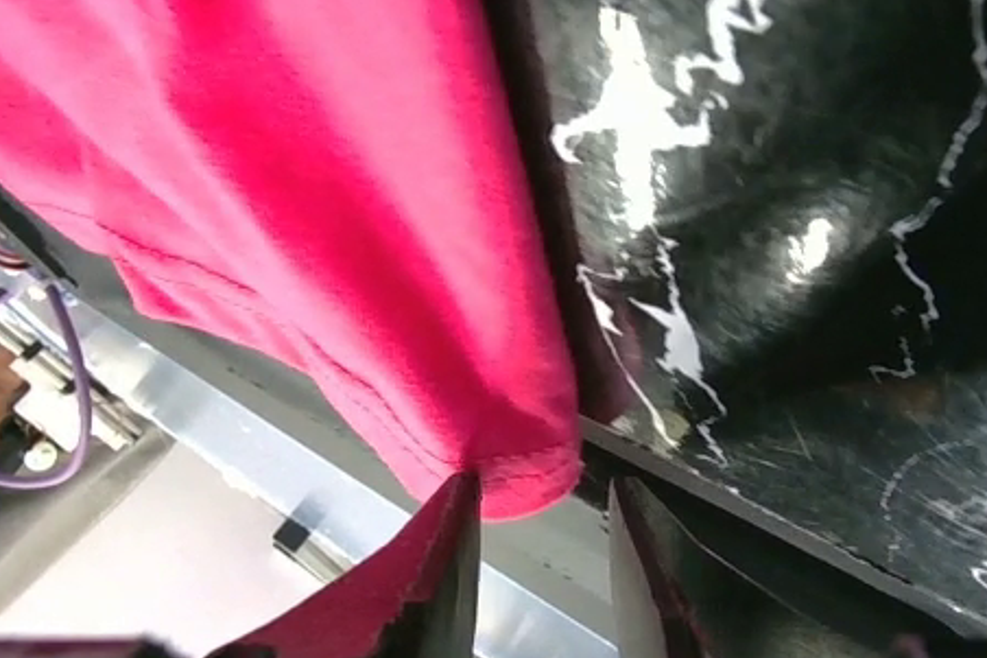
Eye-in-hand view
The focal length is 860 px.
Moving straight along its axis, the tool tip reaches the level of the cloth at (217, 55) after 20 millimeters.
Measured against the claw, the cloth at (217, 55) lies left.
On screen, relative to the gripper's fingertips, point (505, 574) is lower.
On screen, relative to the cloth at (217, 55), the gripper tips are lower.
